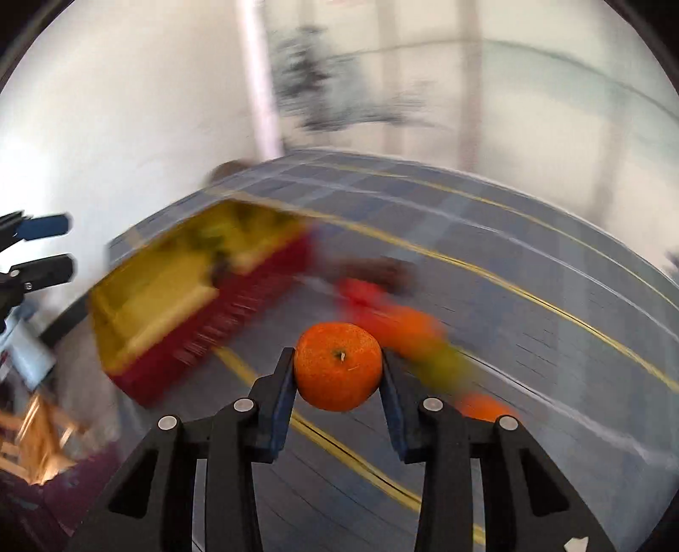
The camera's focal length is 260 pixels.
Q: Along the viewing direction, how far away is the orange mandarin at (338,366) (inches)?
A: 3.6 inches
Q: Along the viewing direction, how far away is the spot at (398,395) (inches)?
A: 3.2 inches
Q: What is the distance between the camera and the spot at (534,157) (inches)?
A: 22.1 inches
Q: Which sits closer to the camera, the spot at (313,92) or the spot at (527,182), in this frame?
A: The spot at (527,182)
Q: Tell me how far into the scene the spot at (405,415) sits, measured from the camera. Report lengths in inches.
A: 2.8 inches
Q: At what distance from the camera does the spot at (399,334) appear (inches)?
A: 6.5 inches
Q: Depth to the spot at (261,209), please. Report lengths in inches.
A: 11.4 inches
